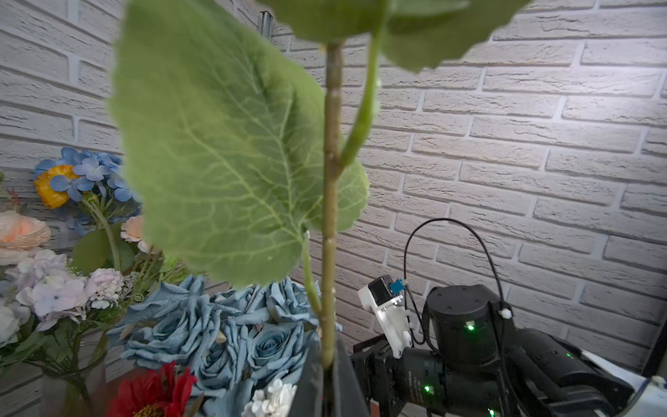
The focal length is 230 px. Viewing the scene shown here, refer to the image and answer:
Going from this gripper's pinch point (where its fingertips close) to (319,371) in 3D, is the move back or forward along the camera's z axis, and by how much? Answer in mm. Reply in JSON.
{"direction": "back", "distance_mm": 19}

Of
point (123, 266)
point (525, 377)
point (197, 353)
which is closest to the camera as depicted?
point (197, 353)

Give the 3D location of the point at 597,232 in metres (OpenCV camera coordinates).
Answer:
(0.536, 0.026, 0.464)

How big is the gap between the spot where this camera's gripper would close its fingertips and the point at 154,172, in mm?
82

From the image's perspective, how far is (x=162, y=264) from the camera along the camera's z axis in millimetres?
368

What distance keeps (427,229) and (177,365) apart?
1.819 ft

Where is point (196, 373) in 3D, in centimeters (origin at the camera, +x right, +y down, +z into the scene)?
(-10.4, 11.6, 18.6)

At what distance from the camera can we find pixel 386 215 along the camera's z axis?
62.6 centimetres

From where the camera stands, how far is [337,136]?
0.063 m

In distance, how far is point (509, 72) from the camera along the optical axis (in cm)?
49.6

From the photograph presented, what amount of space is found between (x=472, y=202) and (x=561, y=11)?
1.219 feet

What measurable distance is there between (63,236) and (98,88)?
271 mm

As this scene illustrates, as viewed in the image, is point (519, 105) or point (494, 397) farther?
point (519, 105)

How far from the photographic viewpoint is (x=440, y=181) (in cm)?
56.7

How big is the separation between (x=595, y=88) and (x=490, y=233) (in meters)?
0.310

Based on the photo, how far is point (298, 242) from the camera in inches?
3.16

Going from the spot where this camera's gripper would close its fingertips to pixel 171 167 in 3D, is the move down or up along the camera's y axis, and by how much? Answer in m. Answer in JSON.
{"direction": "up", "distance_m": 0.062}

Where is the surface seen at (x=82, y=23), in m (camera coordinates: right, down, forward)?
(-0.424, -0.316, 0.406)

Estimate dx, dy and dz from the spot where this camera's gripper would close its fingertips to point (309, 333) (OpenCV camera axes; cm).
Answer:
(-1.8, 5.9, 14.5)

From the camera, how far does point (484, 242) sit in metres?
0.542

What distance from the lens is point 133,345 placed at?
0.618 ft

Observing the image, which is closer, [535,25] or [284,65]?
[284,65]

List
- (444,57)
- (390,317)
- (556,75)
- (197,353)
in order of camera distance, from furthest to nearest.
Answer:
(556,75)
(390,317)
(197,353)
(444,57)

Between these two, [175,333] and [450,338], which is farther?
[450,338]

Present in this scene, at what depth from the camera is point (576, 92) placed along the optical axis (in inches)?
18.00

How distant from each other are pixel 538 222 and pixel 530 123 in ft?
0.641

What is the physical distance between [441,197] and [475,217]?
0.277 ft
